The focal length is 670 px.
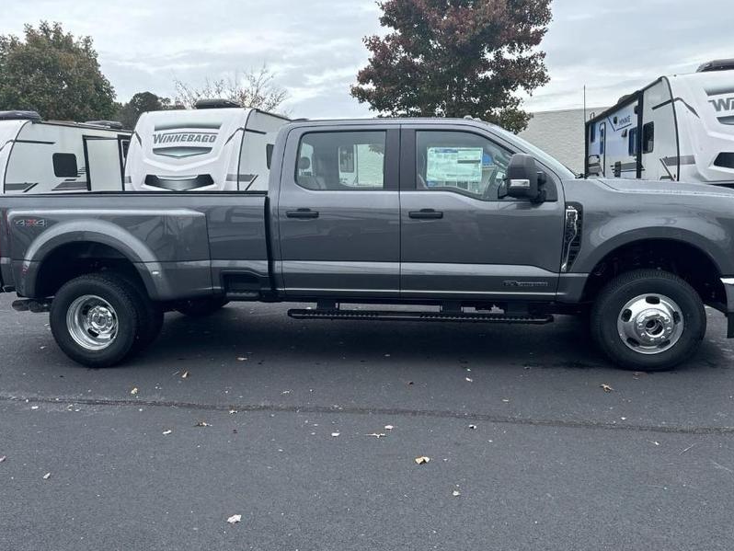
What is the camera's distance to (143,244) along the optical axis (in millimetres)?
5775

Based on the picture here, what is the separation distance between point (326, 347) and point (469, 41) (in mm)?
12134

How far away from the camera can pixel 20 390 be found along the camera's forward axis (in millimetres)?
5449

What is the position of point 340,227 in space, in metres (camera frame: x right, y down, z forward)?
(-0.22, -0.40, 5.66)

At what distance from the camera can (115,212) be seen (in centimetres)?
578

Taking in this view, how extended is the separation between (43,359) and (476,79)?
1365cm

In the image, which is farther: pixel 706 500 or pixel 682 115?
pixel 682 115

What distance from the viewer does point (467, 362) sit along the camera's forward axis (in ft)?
19.2

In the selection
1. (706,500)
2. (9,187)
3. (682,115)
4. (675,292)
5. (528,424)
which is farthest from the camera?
(9,187)

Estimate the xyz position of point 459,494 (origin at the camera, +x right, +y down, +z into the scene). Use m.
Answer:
(0.49, 1.16, 3.58)

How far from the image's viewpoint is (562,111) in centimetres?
2307

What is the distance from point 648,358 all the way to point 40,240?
523cm

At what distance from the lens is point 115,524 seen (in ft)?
11.0

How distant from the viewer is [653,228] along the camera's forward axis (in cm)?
528

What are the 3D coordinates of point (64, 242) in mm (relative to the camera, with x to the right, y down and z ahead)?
(-2607, -286, 5806)

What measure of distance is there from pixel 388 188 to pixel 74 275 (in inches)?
121

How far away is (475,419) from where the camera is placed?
459 centimetres

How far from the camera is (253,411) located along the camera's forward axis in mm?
4845

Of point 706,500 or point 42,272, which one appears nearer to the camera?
point 706,500

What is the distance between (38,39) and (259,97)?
28.3ft

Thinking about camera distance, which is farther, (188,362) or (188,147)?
(188,147)

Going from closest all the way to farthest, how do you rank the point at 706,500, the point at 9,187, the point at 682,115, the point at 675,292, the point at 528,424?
the point at 706,500 → the point at 528,424 → the point at 675,292 → the point at 682,115 → the point at 9,187

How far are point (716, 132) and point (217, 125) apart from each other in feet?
25.6
